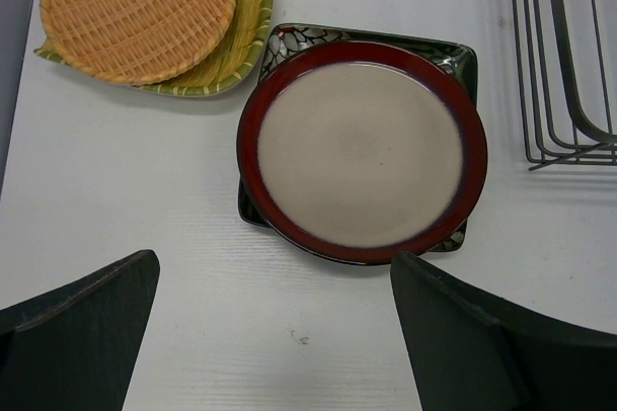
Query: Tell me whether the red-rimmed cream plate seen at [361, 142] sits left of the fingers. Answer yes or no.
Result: No.
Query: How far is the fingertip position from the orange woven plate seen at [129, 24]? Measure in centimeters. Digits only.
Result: 31.9
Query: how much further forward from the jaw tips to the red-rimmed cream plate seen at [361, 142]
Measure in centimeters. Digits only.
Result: 18.0
